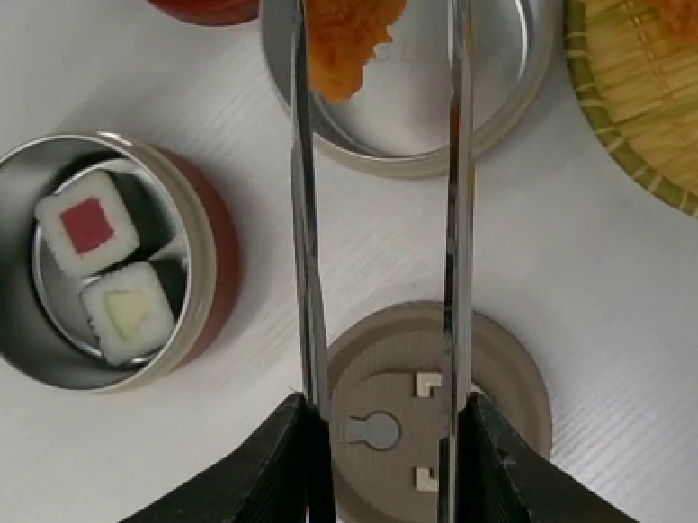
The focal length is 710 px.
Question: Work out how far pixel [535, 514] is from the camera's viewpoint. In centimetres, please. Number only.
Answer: 8.1

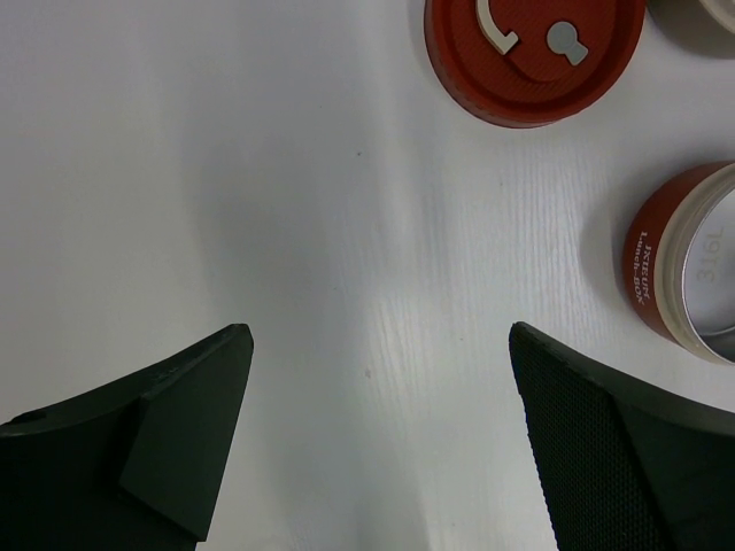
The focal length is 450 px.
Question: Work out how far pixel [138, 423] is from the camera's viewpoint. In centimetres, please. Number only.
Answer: 8.2

